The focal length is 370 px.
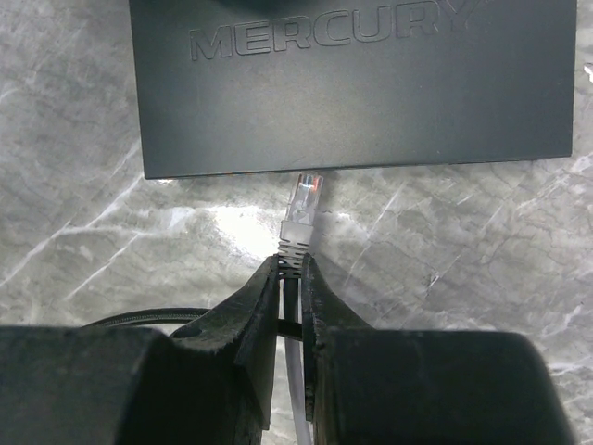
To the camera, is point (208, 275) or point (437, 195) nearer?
point (437, 195)

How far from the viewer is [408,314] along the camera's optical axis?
0.163 m

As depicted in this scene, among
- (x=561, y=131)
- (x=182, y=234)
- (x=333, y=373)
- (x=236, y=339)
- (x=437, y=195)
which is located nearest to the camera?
(x=333, y=373)

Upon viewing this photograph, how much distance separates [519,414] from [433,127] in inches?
4.66

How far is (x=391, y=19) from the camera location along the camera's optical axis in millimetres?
133

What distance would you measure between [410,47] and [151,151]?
11.2 centimetres

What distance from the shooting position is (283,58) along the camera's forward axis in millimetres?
142

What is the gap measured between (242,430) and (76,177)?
0.544 ft

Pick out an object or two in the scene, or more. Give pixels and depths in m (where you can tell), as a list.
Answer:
- plug [304, 197]: 0.151 m
- cable [295, 389]
- switch [352, 83]: 0.139 m

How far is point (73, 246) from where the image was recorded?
187 millimetres

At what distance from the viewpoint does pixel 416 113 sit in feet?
0.440

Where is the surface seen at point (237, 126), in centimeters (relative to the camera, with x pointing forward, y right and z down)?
(14.6, -2.6, -3.8)

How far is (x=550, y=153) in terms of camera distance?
13.0 centimetres

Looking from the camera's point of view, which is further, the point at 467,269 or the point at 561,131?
the point at 467,269

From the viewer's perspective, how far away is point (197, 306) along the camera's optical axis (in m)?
0.180

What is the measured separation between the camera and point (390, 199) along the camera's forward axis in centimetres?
15.8

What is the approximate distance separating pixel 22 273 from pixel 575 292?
0.269 metres

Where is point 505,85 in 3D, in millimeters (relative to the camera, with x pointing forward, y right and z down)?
(131, 73, -49)
